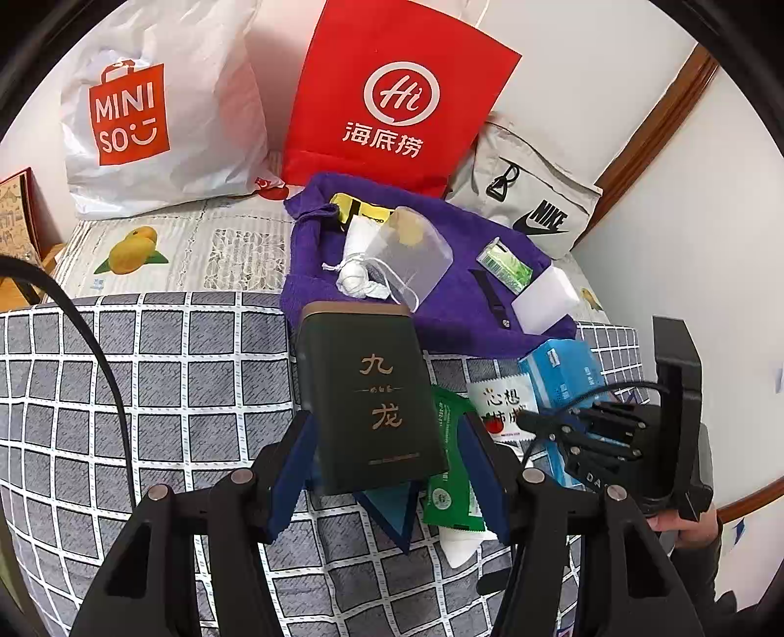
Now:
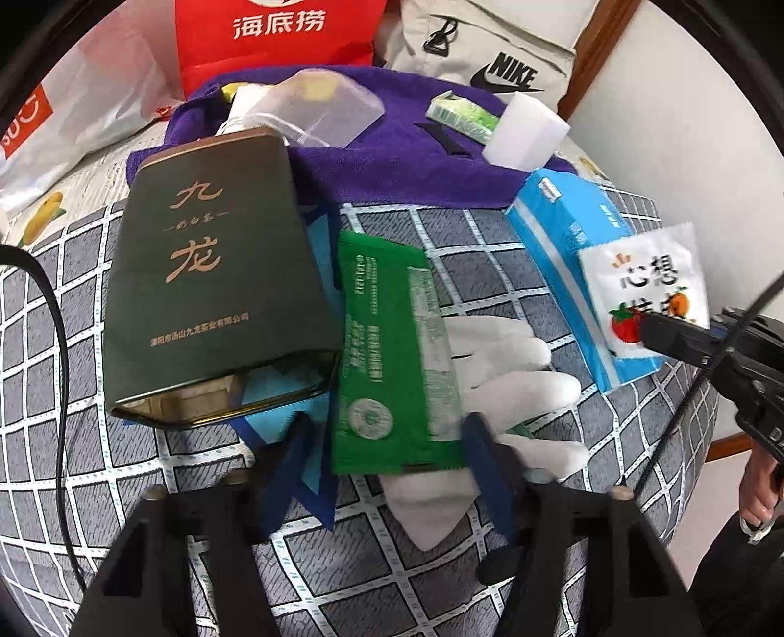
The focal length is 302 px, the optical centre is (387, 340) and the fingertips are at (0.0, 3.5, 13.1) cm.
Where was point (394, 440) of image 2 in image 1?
[450, 511]
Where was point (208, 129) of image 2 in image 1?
[321, 243]
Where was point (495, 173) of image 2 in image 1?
[522, 341]
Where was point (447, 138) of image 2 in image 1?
[490, 288]
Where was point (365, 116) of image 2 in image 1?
[441, 267]
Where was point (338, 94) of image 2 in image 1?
[424, 242]
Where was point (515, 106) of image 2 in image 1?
[545, 279]
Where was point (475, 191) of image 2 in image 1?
[505, 350]
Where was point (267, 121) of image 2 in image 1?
[380, 267]
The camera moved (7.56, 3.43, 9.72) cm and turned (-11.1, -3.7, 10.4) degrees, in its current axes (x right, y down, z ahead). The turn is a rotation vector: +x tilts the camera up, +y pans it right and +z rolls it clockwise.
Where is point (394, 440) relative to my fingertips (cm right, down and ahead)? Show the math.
Match in image 1: (450, 511)
Lens distortion: too large to triangulate
Depth: about 11.2 cm
Right of the camera = (x - centre x) * depth / focal length = (394 - 387) * 11.2 / 302 = 0.3 cm
Down from the camera = (y - centre y) * depth / focal length = (440 - 340) * 11.2 / 302 = 3.7 cm
From the fingertips = (right, down, depth) - fingertips = (0.3, 3.7, 11.2) - (0.0, 3.5, 13.1) = (0.3, 0.2, -1.9) cm
Between the fingers? yes
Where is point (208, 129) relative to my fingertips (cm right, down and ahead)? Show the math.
Match in image 1: (321, 243)
Lens distortion: too large to triangulate
Depth: about 16.5 cm
Right of the camera: about -14.4 cm
Down from the camera: about -17.0 cm
From the fingertips = (right, down, depth) - fingertips = (-14.4, -17.0, 16.5) - (0.0, 3.5, 13.1) = (-14.4, -20.5, 3.4) cm
Between the fingers? no
